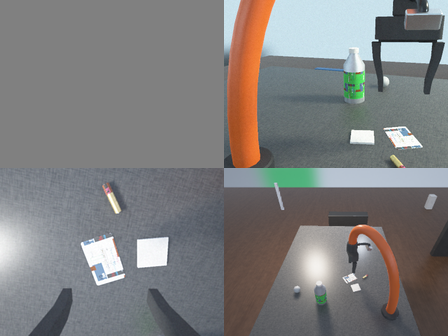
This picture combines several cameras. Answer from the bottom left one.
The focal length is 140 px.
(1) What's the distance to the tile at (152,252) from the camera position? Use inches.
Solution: 9.7 in
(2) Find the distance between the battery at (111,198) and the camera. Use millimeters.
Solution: 206 mm
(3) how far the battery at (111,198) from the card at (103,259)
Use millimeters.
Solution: 100 mm
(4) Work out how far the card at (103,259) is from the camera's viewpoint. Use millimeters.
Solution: 246 mm
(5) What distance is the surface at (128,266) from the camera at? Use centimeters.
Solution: 25.6 cm
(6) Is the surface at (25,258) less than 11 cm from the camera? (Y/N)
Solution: N
